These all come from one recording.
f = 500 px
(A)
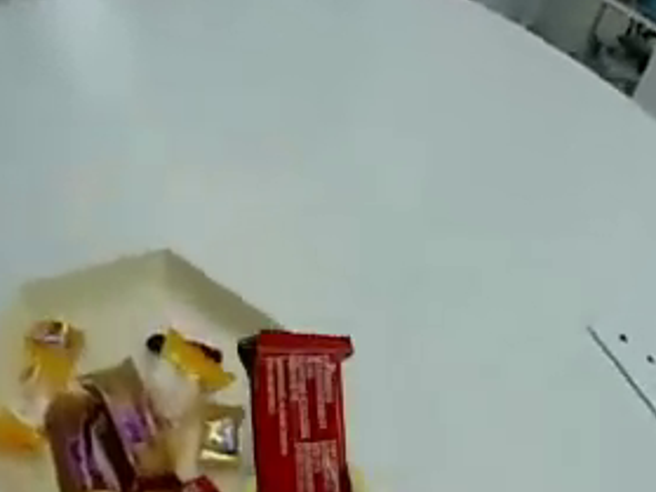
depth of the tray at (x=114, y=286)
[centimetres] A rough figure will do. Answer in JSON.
{"estimate_cm": 32}
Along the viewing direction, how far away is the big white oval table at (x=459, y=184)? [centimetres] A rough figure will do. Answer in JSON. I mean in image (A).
{"estimate_cm": 50}
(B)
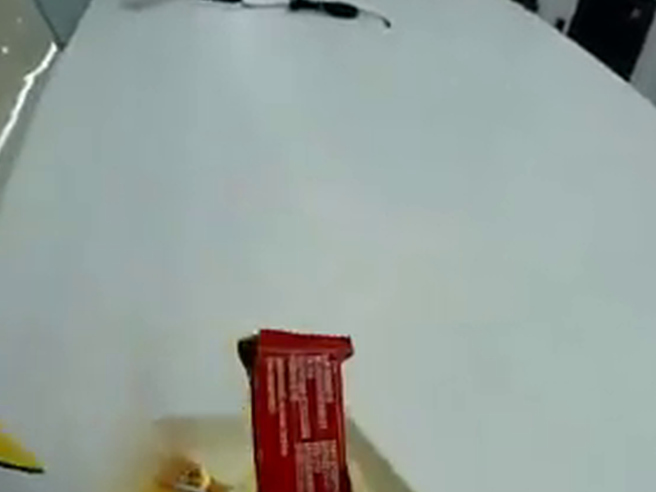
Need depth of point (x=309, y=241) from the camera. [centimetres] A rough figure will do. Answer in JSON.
{"estimate_cm": 44}
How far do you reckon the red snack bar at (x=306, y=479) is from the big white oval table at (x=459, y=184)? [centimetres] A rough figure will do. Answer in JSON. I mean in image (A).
{"estimate_cm": 42}
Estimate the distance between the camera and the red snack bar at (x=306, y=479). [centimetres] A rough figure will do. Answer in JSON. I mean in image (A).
{"estimate_cm": 13}
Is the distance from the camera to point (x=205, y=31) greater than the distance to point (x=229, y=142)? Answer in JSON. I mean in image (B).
{"estimate": true}
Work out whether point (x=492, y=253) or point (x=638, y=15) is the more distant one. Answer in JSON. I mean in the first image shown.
{"estimate": "point (x=638, y=15)"}
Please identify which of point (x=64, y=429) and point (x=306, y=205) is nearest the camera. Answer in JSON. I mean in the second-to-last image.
{"estimate": "point (x=64, y=429)"}
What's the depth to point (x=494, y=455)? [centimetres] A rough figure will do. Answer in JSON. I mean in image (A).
{"estimate_cm": 30}
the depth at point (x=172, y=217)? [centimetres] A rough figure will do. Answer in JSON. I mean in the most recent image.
{"estimate_cm": 44}
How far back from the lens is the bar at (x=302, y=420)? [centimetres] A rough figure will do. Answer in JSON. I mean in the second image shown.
{"estimate_cm": 14}
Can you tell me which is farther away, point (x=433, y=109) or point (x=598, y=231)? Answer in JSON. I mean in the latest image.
{"estimate": "point (x=433, y=109)"}
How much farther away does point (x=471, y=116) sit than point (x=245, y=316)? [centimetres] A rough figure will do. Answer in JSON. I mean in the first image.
{"estimate_cm": 30}
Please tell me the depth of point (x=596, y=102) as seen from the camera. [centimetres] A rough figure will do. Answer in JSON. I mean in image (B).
{"estimate_cm": 84}
